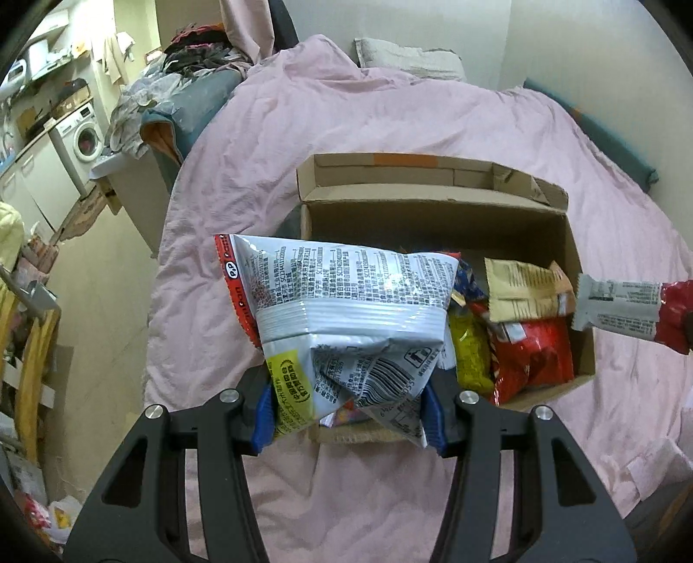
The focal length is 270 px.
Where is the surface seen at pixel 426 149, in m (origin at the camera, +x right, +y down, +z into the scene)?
(0.172, -0.284, 0.522)

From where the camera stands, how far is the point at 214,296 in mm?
308

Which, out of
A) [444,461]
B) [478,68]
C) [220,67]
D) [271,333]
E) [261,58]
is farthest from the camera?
[478,68]

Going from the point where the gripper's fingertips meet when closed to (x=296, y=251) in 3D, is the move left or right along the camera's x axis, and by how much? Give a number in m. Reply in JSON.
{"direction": "left", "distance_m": 0.018}

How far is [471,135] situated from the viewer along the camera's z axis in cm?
58.2

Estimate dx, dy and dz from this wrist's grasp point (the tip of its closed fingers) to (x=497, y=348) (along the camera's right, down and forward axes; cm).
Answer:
(13.5, 2.9, 7.9)

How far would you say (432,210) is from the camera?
0.729ft

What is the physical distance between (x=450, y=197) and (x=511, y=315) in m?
0.11

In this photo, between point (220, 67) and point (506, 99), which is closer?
point (220, 67)

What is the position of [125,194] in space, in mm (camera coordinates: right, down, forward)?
(-687, -258, 580)

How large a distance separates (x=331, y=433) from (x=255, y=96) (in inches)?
24.31

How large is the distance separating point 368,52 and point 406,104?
0.71 m

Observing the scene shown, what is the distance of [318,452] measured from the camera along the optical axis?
0.690 feet

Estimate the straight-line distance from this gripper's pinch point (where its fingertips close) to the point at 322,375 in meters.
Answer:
0.05

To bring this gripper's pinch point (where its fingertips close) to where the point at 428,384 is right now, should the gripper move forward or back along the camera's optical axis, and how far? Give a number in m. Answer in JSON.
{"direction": "back", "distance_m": 0.045}

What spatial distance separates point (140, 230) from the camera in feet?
2.36

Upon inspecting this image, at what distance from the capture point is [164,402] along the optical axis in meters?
0.23

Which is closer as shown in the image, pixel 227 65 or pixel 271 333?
pixel 271 333

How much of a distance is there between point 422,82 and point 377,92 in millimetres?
205

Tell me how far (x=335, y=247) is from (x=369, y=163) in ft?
1.00

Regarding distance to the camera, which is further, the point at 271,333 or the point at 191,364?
the point at 191,364

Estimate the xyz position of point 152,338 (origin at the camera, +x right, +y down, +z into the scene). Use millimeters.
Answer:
(-251, 76, 268)

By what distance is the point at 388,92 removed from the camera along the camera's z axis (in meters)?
0.75

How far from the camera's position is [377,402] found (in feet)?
0.28

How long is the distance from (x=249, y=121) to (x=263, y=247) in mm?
467

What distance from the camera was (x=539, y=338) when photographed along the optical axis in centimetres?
17.9

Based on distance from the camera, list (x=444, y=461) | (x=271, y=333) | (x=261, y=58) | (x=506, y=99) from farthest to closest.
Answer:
1. (x=506, y=99)
2. (x=261, y=58)
3. (x=444, y=461)
4. (x=271, y=333)
